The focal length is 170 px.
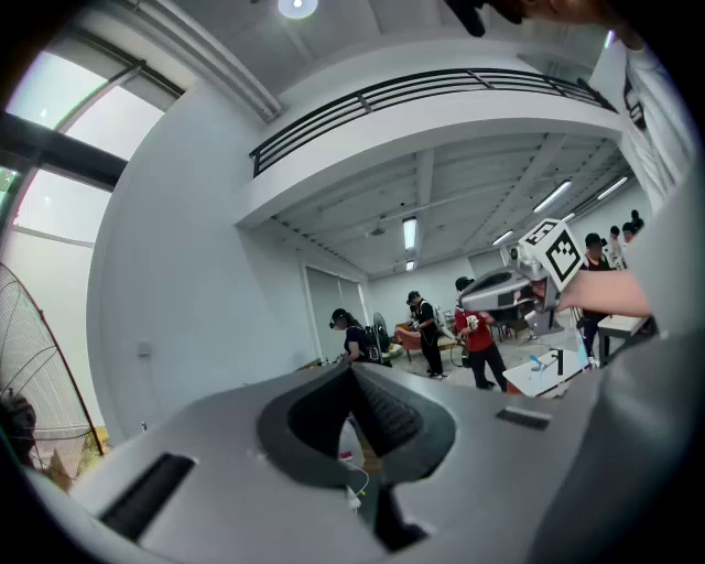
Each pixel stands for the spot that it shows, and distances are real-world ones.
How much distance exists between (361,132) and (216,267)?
1635mm

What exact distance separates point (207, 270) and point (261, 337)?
80.3 cm

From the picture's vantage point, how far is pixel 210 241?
118.9cm

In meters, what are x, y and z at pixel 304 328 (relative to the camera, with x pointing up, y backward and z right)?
(-0.651, -2.185, -0.624)

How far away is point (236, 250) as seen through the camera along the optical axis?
56.90 inches

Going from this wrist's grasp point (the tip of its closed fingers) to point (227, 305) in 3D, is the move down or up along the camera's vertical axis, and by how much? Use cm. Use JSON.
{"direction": "down", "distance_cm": 15.7}

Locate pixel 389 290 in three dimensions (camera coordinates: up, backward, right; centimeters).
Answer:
(-26.8, -491.9, 118.2)

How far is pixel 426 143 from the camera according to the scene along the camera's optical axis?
3.261 feet

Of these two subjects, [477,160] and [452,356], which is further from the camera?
[452,356]

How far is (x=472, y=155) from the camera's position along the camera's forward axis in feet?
4.544

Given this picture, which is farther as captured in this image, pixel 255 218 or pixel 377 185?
pixel 377 185

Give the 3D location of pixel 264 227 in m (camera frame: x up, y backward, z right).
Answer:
(0.641, -1.793, -1.009)

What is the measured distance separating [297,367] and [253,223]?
5.667 ft

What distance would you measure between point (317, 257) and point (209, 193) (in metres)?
2.021

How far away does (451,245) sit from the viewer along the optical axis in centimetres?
444.7

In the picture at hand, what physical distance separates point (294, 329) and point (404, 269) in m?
3.874

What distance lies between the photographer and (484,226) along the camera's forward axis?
11.792ft

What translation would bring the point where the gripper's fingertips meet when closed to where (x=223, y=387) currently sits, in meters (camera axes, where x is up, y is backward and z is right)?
(-0.763, -0.852, -0.985)

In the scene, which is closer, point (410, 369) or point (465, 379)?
point (465, 379)

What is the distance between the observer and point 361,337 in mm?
1745

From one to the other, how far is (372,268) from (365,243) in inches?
68.65

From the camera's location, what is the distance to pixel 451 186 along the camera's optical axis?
1962 mm

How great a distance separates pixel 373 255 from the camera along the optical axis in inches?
164.83

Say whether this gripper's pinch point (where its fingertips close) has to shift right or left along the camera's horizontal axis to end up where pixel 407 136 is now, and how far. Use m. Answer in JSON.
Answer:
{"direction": "right", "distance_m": 0.399}

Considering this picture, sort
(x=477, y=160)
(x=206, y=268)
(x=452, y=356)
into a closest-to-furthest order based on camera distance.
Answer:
(x=206, y=268) → (x=477, y=160) → (x=452, y=356)

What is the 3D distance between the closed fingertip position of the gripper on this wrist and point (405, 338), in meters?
4.393

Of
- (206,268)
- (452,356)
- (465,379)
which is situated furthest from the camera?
(452,356)
